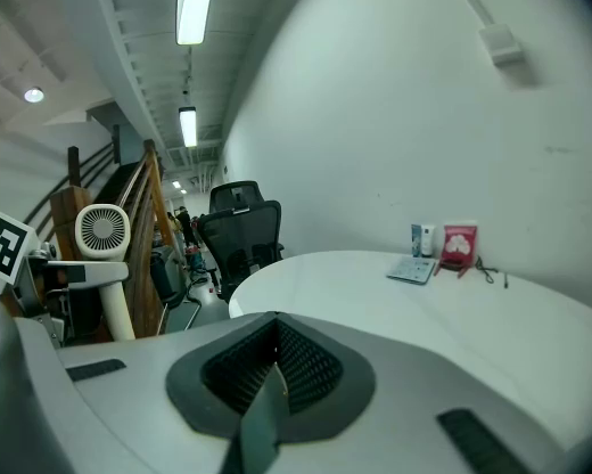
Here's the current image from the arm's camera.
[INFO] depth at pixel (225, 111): 7.4 ft
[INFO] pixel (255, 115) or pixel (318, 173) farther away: pixel (255, 115)
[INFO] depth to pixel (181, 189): 11.3 ft
